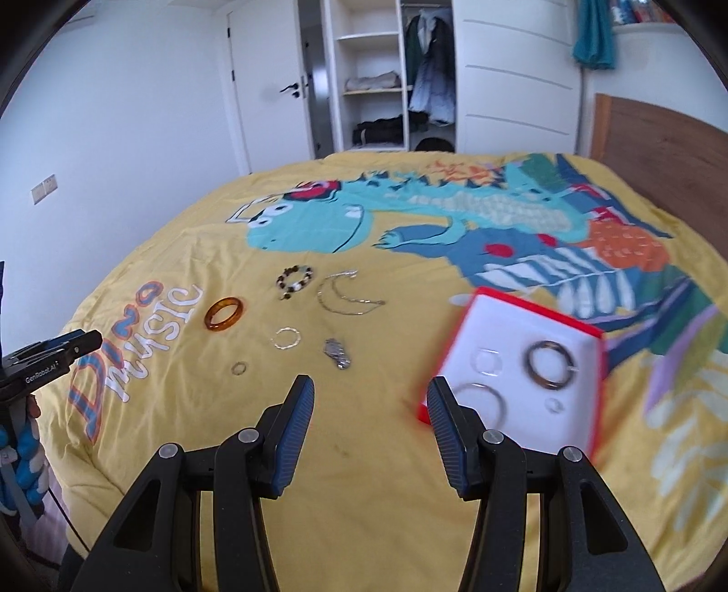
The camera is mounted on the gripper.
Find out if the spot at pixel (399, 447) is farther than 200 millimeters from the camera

yes

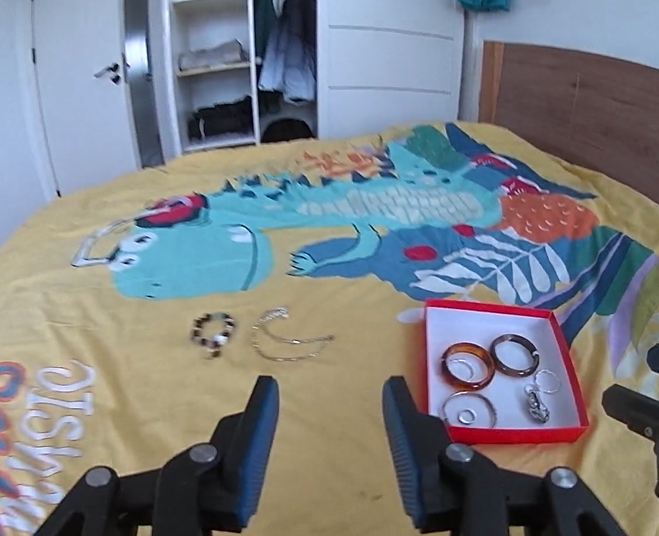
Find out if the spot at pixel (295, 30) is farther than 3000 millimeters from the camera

no

